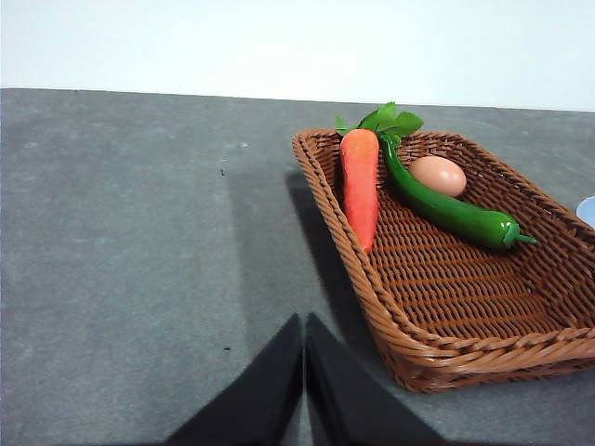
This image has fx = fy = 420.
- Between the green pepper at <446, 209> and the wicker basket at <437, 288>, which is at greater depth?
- the green pepper
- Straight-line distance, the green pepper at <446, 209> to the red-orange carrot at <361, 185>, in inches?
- 3.2 inches
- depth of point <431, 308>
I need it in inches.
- 11.9 inches
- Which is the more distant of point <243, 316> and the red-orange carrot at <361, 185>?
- the red-orange carrot at <361, 185>
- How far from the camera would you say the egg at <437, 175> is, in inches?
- 16.3 inches
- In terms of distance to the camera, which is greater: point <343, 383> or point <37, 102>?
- point <37, 102>
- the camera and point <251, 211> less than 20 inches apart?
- yes
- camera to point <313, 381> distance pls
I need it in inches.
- 4.0 inches
